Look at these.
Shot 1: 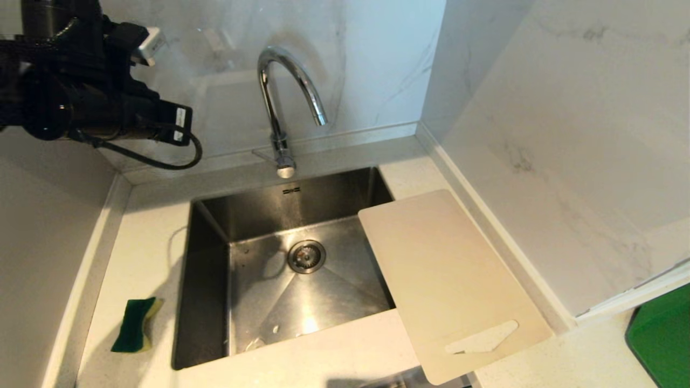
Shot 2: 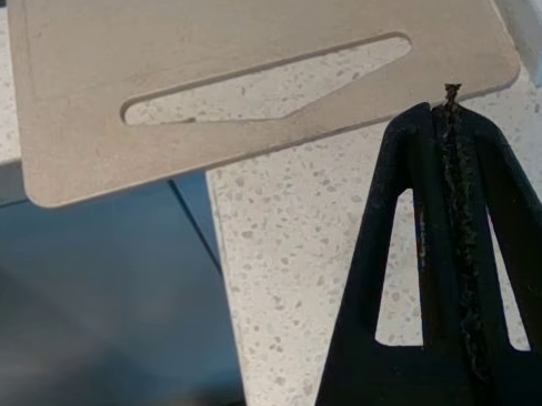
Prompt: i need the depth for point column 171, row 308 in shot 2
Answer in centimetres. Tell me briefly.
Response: It's 62.9 centimeters away.

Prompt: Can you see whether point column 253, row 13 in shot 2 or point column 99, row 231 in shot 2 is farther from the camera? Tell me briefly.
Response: Point column 99, row 231 in shot 2, I'd say.

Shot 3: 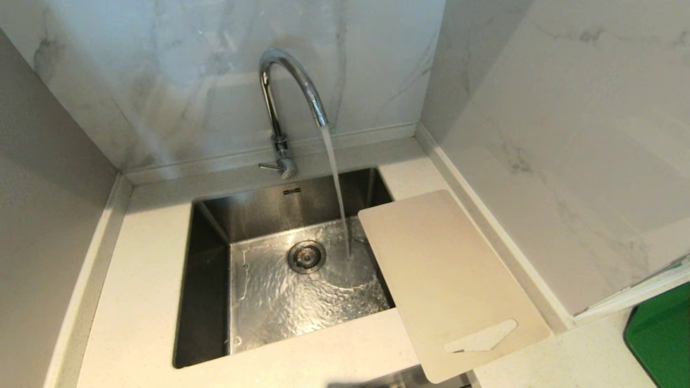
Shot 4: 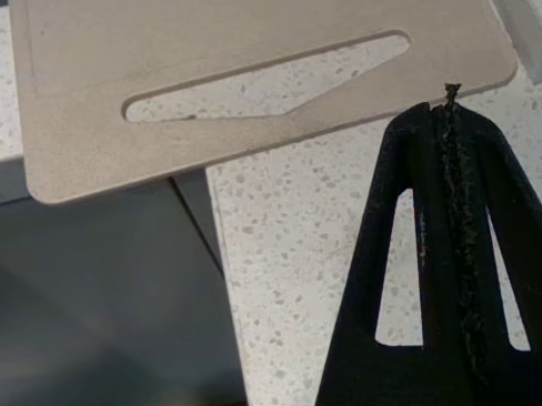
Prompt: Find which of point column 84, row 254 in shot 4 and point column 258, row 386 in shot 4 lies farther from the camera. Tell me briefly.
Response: Point column 84, row 254 in shot 4, it's more distant.

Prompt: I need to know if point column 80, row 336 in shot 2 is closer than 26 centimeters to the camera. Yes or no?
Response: No

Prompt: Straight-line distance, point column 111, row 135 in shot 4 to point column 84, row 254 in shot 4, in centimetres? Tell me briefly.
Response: 14.9 centimeters

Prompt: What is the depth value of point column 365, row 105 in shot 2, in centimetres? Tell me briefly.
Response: About 34.9 centimeters.

